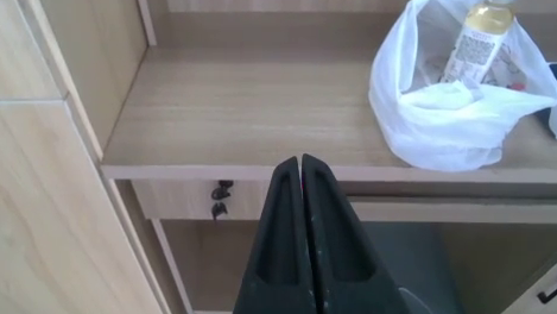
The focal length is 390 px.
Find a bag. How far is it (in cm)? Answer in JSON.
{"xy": [447, 121], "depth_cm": 44.5}
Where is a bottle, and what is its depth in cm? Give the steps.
Position in the image: (489, 19)
Endpoints: (465, 25), (501, 43)
Size in pixels = √((501 - 465)² + (43 - 25)²) = 40 px
True size ≈ 5.2 cm
Distance = focal length · true size / size in pixels = 390 · 5.2 / 40 = 50.7 cm
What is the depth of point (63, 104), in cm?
42.3
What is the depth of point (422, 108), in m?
0.441
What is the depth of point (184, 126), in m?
0.543
